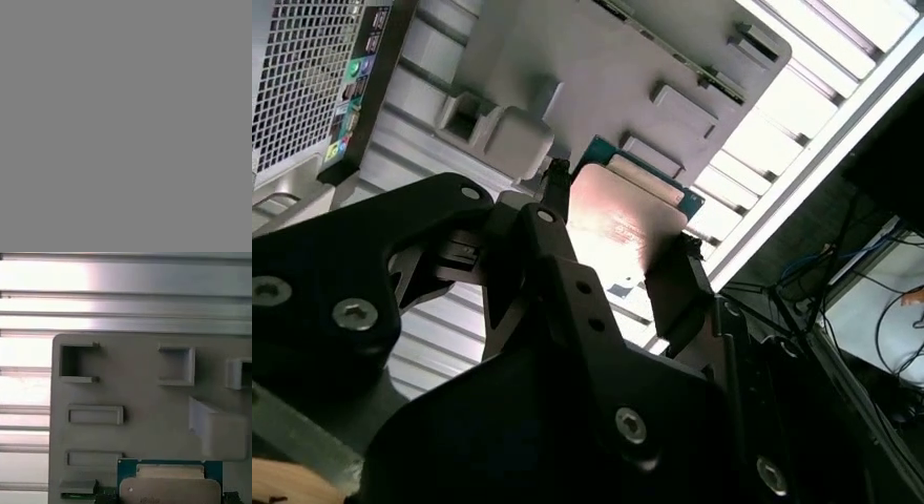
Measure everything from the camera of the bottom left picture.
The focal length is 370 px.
Query: I'm wondering how far the spot at x=67, y=453 is from the grey plate located at x=132, y=380.
A. 9.7 cm B. 41.4 cm C. 4.7 cm D. 20.0 cm
Result: A.
Query: depth from camera for the grey plate located at x=132, y=380
A. 8.2 cm B. 37.3 cm C. 17.5 cm
Result: B.
Query: Say the depth of the spot at x=185, y=431.
A. 19.7 cm B. 37.1 cm C. 69.8 cm D. 131.3 cm
Result: B.
Query: What is the depth value of the spot at x=250, y=263?
A. 58.0 cm B. 90.7 cm C. 37.1 cm
Result: C.
Query: Report the depth value at the spot at x=67, y=453.
A. 80.4 cm B. 16.7 cm C. 36.7 cm D. 176.2 cm
Result: C.
Query: What distance is the spot at x=108, y=257 from the camera at?
A. 37.7 cm B. 53.4 cm
Result: A.
